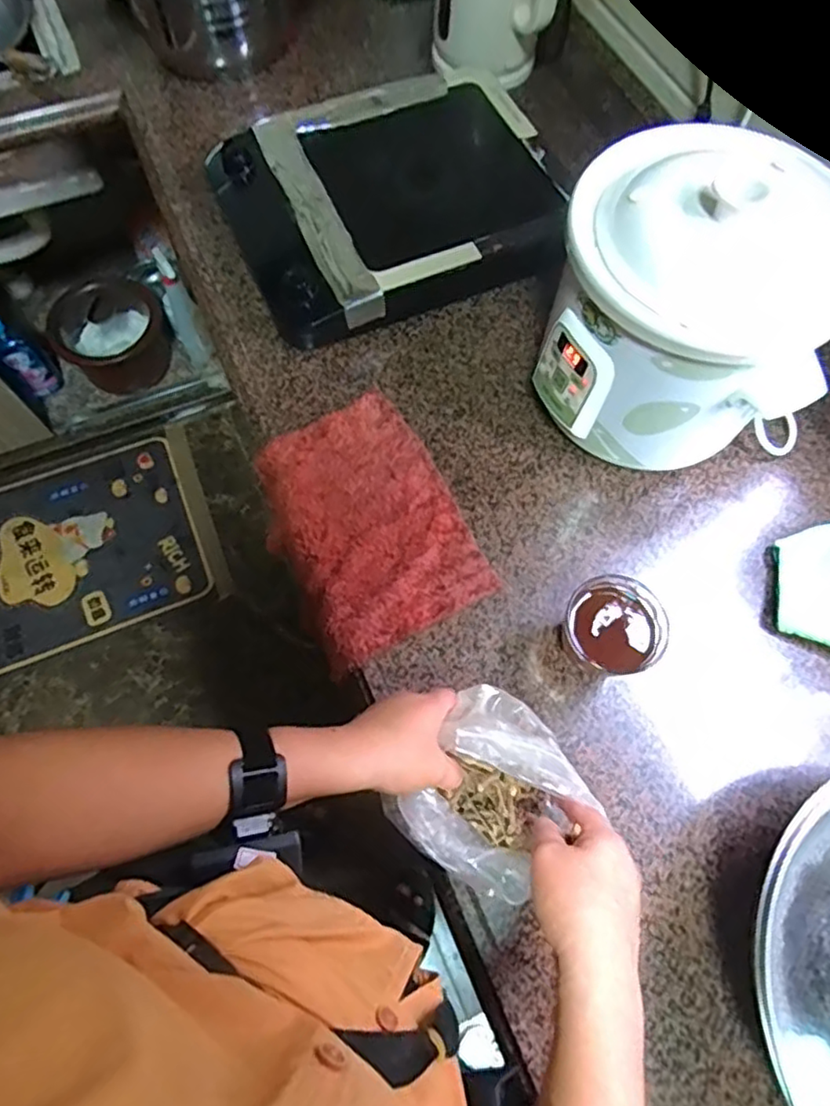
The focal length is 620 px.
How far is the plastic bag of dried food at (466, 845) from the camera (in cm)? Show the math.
Opposite edges: (465, 689), (605, 815)
Physical size: about 15.5 cm
Size in the image = sqrt((605 - 465)^2 + (815 - 689)^2) = 188 px
Distance = focal length * physical size / size in the image = 620 * 15.5 / 188 = 51.1 cm
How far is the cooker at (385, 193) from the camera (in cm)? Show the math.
Opposite edges: (241, 251), (543, 150)
Physical size: about 39.9 cm
Size in the image = sqrt((543 - 241)^2 + (251 - 150)^2) = 318 px
Distance = focal length * physical size / size in the image = 620 * 39.9 / 318 = 77.8 cm
